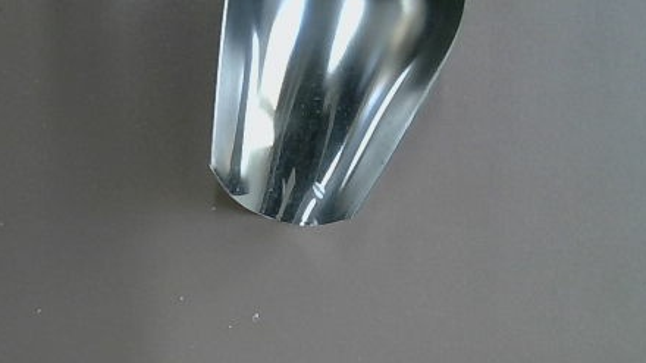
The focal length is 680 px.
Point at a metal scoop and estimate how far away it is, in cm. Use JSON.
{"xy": [342, 13], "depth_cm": 28.4}
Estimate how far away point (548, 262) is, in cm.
32.6
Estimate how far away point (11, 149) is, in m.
0.31
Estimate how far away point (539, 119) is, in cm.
32.0
